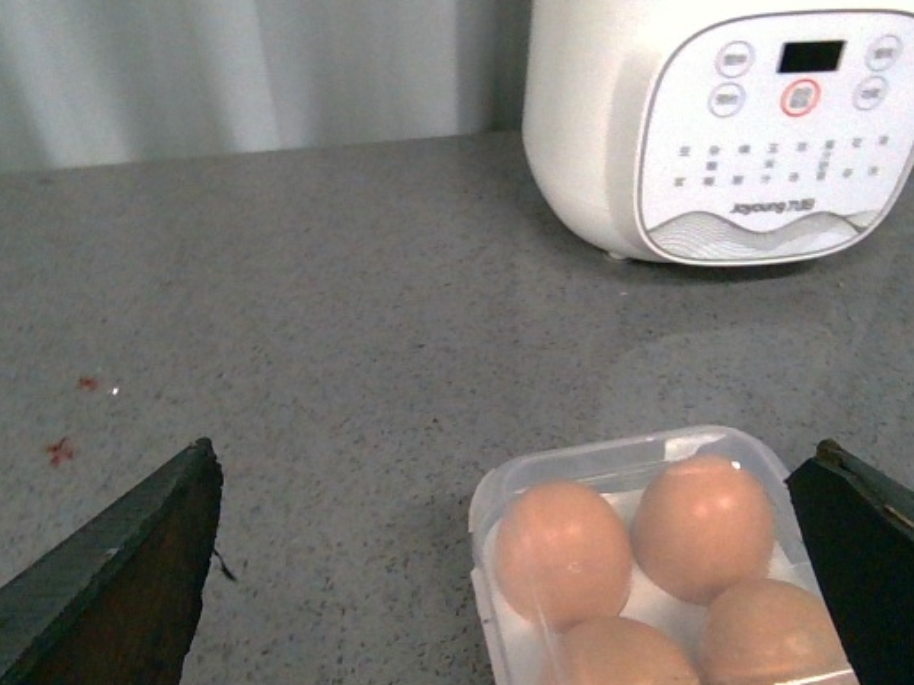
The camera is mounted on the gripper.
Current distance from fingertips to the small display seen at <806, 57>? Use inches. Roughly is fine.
Close to 13 inches.
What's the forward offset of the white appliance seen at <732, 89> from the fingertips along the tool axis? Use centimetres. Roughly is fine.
Around 27 centimetres forward.
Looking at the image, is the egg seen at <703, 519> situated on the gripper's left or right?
From what I can see, right.
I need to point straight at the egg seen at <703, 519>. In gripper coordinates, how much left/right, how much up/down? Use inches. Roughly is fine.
The gripper should go 3 inches right and 3 inches down.
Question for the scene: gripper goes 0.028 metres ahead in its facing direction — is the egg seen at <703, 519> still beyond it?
yes
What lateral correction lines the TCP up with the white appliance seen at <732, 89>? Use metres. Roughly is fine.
Approximately 0.13 metres right.
